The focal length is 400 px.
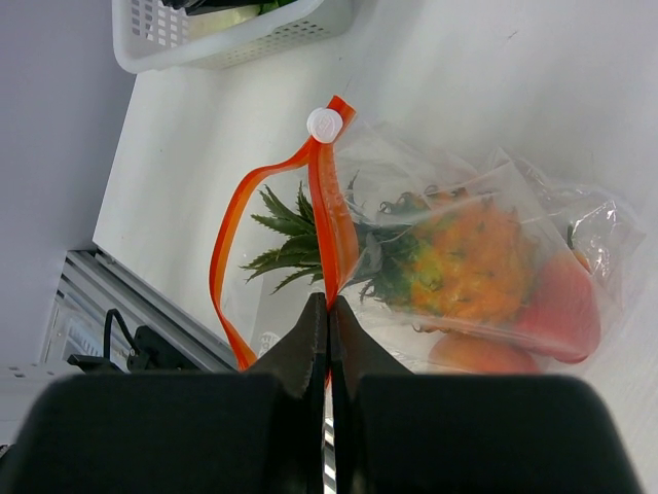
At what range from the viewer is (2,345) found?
617 millimetres

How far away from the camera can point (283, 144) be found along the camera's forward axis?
440 mm

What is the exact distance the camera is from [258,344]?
0.457m

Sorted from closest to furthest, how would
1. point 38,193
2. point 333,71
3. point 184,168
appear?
point 333,71, point 184,168, point 38,193

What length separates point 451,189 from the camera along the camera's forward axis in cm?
33.7

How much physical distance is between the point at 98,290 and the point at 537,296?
0.594 meters

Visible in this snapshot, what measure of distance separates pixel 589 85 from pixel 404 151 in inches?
5.93

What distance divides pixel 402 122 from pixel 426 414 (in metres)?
0.372

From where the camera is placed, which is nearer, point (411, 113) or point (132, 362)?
point (411, 113)

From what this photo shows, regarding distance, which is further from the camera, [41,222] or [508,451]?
[41,222]

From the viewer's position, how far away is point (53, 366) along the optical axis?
38.0 centimetres

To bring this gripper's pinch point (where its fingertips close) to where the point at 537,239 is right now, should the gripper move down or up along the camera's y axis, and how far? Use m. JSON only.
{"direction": "up", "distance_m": 0.028}

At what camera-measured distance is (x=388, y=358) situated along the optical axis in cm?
8.8

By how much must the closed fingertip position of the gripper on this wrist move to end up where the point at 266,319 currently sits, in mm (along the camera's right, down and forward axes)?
(-72, 57, 302)

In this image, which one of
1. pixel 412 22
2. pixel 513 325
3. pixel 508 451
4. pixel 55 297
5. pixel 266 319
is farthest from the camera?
pixel 55 297

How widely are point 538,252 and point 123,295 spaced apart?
535 mm

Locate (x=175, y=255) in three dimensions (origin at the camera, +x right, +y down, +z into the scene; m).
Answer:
(-0.205, 0.006, 0.522)

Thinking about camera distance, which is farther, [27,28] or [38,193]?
[38,193]

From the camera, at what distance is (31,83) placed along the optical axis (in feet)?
1.646

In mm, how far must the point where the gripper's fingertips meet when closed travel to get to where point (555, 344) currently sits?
210

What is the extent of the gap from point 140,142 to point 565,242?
0.532 m

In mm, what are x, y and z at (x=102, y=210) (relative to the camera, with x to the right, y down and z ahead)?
(-346, -61, 598)

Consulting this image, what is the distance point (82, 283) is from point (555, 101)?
2.184 ft

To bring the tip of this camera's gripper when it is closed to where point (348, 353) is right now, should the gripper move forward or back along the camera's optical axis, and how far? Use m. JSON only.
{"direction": "back", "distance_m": 0.058}

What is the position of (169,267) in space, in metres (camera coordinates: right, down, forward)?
(-0.215, 0.021, 0.527)

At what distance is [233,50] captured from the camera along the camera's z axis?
41.3cm

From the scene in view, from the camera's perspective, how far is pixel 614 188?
0.974 ft
